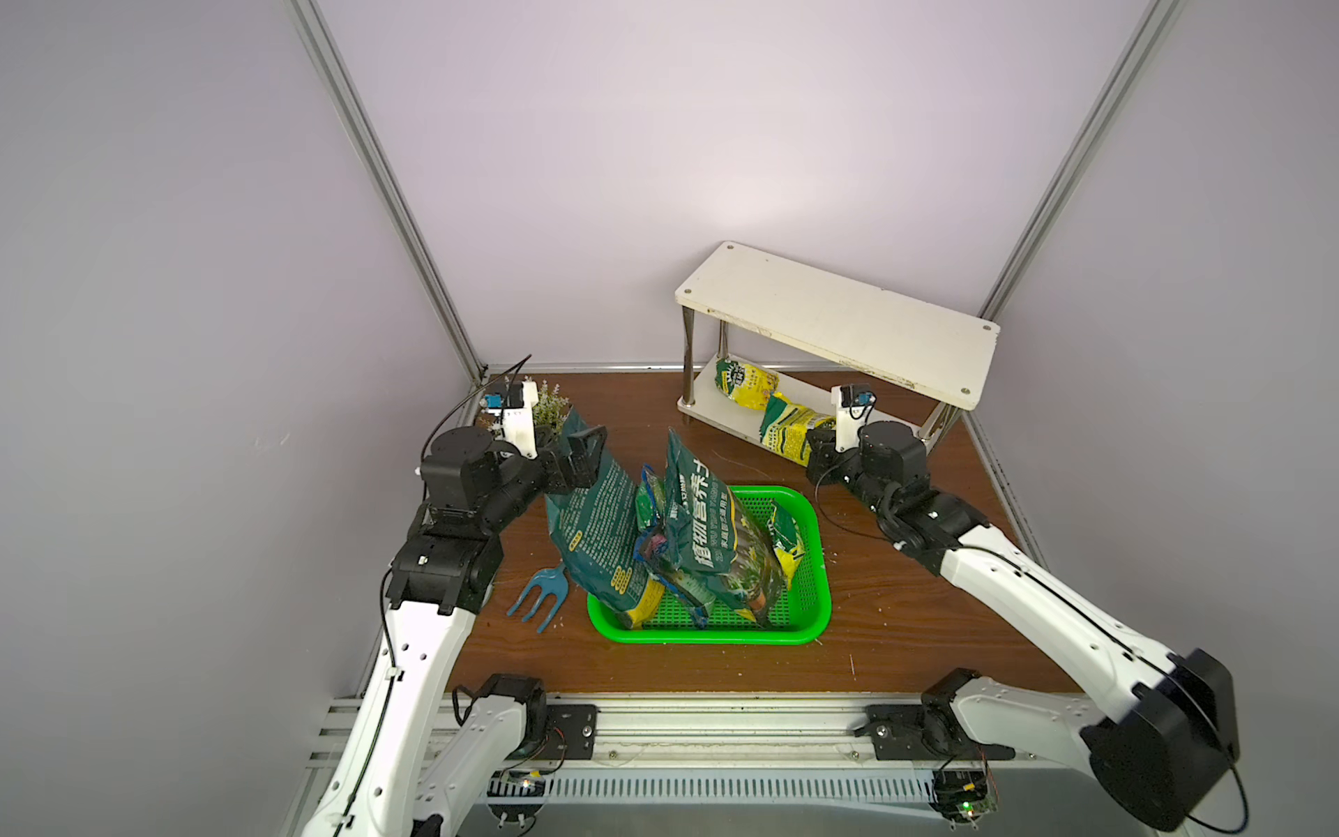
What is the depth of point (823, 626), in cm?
75.7
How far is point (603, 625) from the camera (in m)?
0.759
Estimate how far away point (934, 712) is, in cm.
66.0
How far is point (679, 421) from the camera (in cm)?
112.9
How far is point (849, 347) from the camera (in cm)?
78.5
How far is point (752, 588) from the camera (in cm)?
74.7
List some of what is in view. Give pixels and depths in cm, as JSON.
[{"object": "green yellow large fertilizer bag", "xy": [710, 531], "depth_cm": 72.6}, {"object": "dark green soil bag", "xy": [596, 526], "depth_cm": 72.6}, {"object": "small green yellow fertilizer packet", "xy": [786, 533], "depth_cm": 84.9}, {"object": "colourful flower fertilizer bag", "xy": [651, 507], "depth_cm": 78.2}, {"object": "teal garden fork yellow handle", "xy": [545, 581], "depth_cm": 89.0}, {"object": "green plastic basket", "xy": [670, 619], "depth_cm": 85.4}]
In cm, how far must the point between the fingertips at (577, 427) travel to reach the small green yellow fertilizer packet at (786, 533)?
39.9
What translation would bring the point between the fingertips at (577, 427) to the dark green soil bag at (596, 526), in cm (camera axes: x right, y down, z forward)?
2.0, 14.2, 3.7
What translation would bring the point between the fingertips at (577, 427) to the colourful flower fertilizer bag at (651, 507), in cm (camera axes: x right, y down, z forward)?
9.5, 12.6, 9.3
